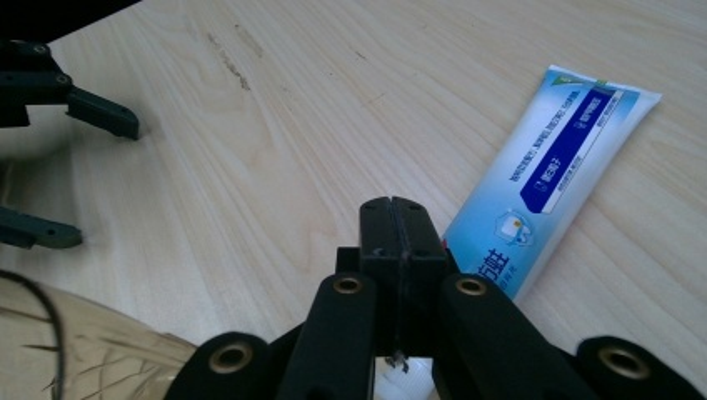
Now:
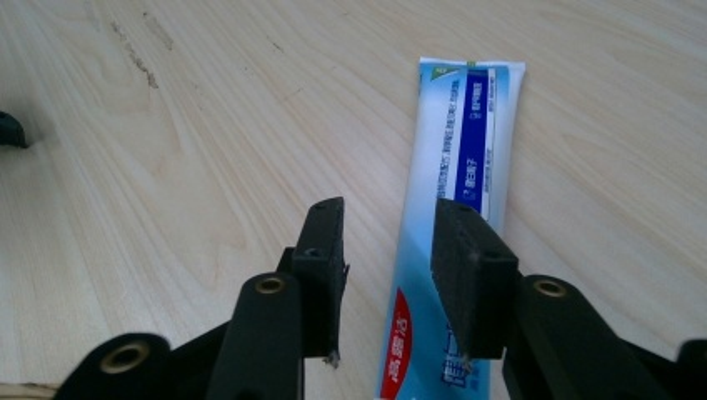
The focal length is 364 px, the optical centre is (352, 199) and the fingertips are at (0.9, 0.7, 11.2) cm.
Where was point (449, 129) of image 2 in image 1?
[548, 129]
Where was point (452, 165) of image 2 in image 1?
[536, 159]
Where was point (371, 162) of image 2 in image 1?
[454, 161]
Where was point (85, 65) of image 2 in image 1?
[185, 70]
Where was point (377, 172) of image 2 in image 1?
[461, 170]
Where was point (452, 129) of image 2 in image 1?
[551, 130]
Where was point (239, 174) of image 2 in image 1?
[328, 168]
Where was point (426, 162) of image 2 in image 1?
[511, 151]
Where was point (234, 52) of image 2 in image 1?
[319, 59]
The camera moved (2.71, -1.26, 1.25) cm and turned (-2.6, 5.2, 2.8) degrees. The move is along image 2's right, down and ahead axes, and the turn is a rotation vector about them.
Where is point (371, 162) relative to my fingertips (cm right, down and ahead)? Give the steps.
In image 1: (454, 161)
Lens distortion: small
Corrected for the turn = (454, 161) rotated by (2.6, -5.2, -2.8) degrees = (417, 141)
Parallax in x = 417 - 371 = 46 px
Pixels from centre = 417 - 352 = 65 px
Depth = (focal length * move right - pixels from centre * move ahead) / parallax = (364 * 2.71 - 65 * 1.25) / 46 = (986.44 - 81.25) / 46 = 905.19 / 46 = 19.7 cm
Right of the camera = (x - centre x) * depth / focal length = (371 - 352) * 19.7 / 364 = 1.0 cm
Down from the camera = (y - centre y) * depth / focal length = (162 - 199) * 19.7 / 364 = -2.0 cm
Offset = (right, down, depth) - fingertips = (1.0, -2.0, 19.7) - (0.9, 0.7, 11.2) = (0.1, -2.7, 8.5) cm
Would the fingertips close on that exact spot? no
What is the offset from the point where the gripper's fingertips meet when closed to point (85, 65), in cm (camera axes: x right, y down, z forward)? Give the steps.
In image 1: (185, 70)
Lens distortion: small
Corrected for the turn = (185, 70) rotated by (2.6, -5.2, -2.8) degrees = (133, 54)
Parallax in x = 133 - 85 = 48 px
Pixels from centre = 133 - 352 = -219 px
Depth = (focal length * move right - pixels from centre * move ahead) / parallax = (364 * 2.71 - (-219) * 1.25) / 48 = (986.44 - (-273.75)) / 48 = 1260.19 / 48 = 26.3 cm
Right of the camera: about -19.6 cm
Down from the camera: about -9.8 cm
Offset = (right, down, depth) - fingertips = (-19.6, -9.8, 26.3) - (0.9, 0.7, 11.2) = (-20.5, -10.5, 15.1) cm
Would the fingertips close on that exact spot? no
